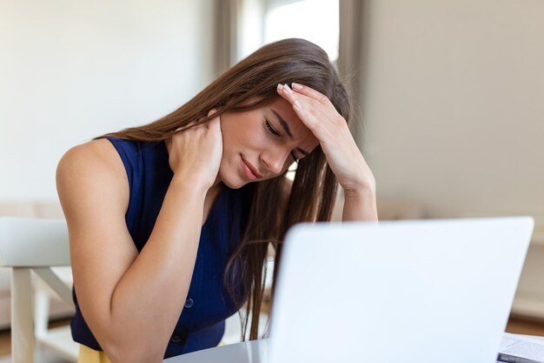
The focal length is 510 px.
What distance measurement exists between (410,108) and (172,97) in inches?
80.1

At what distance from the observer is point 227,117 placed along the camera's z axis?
978mm

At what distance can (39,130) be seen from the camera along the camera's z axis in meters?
3.57

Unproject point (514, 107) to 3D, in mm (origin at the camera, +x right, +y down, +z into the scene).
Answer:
(1358, -415, 2883)

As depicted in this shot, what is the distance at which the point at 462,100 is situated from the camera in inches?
122

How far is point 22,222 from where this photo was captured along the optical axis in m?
1.07

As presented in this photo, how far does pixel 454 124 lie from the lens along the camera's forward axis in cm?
313

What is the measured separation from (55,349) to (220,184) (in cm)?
170

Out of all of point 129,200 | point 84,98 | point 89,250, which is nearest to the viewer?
point 89,250

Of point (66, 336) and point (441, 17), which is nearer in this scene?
point (66, 336)

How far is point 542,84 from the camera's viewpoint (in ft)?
9.09

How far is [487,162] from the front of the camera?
9.85ft

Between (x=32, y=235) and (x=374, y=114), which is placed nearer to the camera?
(x=32, y=235)

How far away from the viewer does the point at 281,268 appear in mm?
346

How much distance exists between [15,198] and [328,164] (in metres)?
2.94

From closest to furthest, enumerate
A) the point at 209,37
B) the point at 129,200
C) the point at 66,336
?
the point at 129,200, the point at 66,336, the point at 209,37

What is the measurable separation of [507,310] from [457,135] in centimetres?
277

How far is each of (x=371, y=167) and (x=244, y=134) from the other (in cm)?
273

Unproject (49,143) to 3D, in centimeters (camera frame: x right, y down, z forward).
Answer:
(-157, -27, 362)

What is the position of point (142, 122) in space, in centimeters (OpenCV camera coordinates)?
(-106, -48, 420)

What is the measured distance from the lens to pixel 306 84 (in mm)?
1002

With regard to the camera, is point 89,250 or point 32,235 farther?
point 32,235

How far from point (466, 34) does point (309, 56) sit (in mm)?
2415
